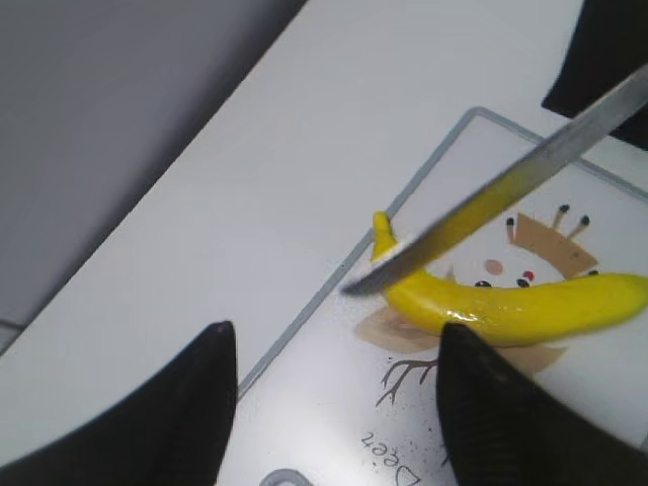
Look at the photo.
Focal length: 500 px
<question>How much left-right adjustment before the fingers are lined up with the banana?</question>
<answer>right by 13.4 centimeters</answer>
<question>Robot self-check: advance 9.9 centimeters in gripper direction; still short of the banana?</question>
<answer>yep</answer>
